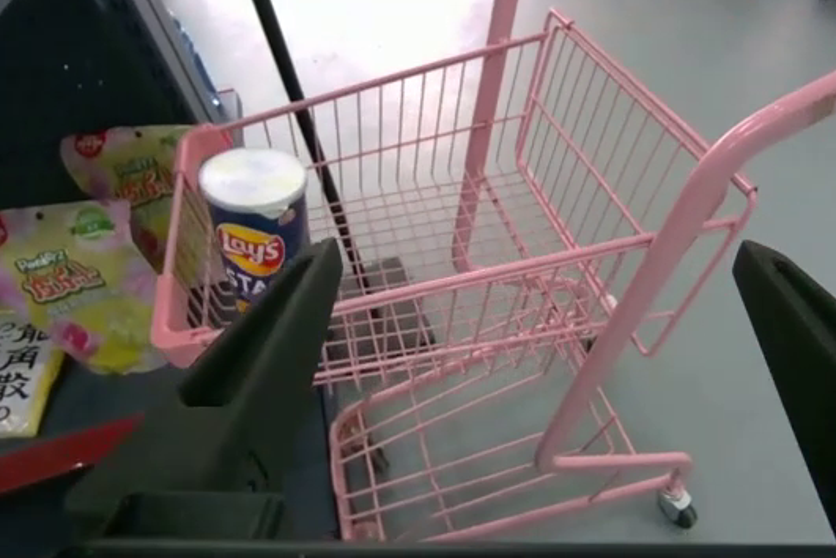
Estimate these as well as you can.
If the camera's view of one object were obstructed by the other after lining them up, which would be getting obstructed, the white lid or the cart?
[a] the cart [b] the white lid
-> a
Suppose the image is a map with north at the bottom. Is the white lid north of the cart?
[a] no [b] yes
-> a
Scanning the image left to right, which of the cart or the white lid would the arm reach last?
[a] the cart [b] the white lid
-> a
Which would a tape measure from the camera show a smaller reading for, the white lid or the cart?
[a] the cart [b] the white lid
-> b
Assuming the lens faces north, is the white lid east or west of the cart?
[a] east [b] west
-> b
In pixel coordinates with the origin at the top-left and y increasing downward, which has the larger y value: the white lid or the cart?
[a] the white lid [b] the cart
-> b
